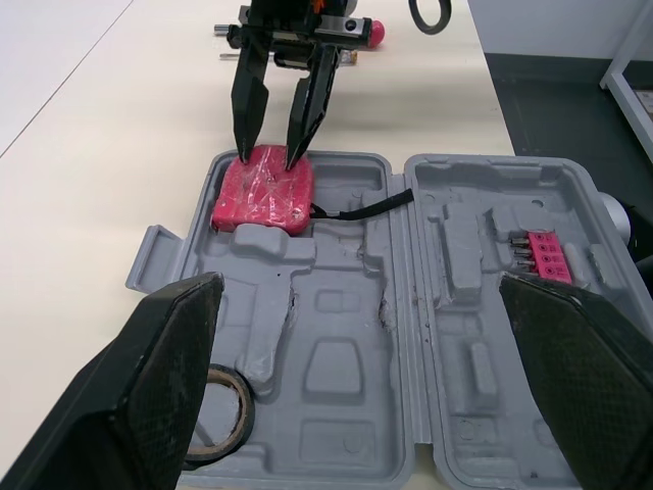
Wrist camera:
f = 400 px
(1) Which is further off, the surface at (352, 474) or the surface at (289, 279)?
Solution: the surface at (289, 279)
(2) Which is nearer to us in this shot, the surface at (581, 417) or the surface at (444, 467)?
Solution: the surface at (581, 417)
(3) How far is the surface at (338, 274) from where the picture was taken?
Solution: 0.234 meters
(4) Camera-to-surface at (220, 154) range?
Solution: 0.271 meters
(5) The surface at (429, 285) is how far from the camera?
Solution: 0.209 meters
(6) I want to know how far the surface at (444, 467) is from the surface at (429, 285).
Solution: 0.084 meters
